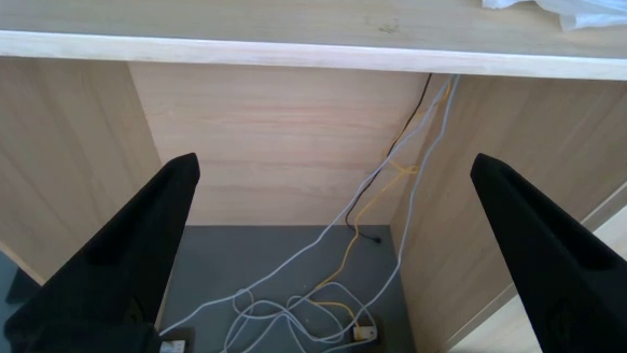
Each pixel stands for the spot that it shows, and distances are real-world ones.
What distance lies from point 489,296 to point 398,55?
2.072 feet

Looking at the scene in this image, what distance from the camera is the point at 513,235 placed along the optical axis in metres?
0.10

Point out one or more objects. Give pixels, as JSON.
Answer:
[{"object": "cables", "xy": [324, 301]}]

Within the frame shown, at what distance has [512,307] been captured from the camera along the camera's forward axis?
682mm

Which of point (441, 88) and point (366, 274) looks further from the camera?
point (366, 274)

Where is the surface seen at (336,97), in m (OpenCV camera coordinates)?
(0.059, -0.195, 0.904)

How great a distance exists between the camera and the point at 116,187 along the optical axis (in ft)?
2.49

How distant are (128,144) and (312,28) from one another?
65.8 centimetres

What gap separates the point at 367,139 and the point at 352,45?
734 mm

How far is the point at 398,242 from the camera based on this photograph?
123.6 centimetres

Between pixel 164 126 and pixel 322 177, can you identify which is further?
pixel 322 177

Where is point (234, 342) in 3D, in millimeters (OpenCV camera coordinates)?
(-230, 489, 1058)

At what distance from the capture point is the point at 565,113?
21.68 inches

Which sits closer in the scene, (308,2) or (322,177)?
(308,2)

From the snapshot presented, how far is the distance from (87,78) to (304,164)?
0.59 meters

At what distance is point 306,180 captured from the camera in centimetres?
113.0

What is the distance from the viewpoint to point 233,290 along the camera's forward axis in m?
1.15

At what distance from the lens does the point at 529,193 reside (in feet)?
0.34
